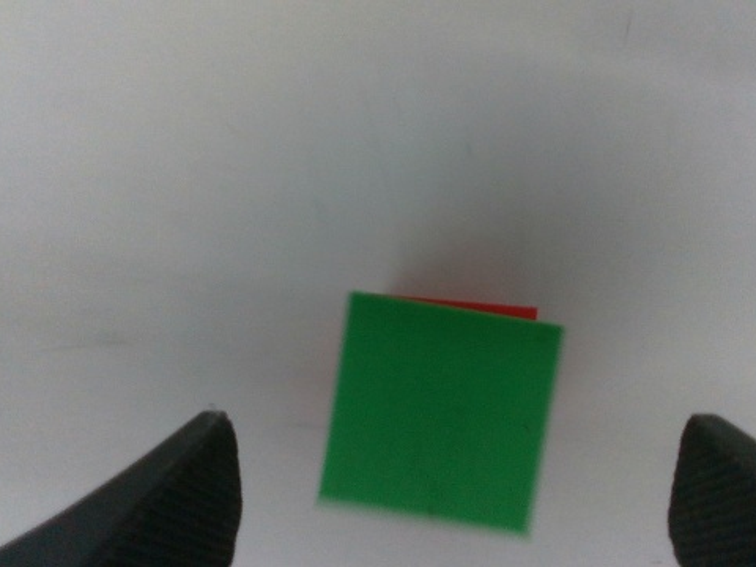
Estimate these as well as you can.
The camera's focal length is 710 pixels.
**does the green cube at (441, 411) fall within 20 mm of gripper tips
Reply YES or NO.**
NO.

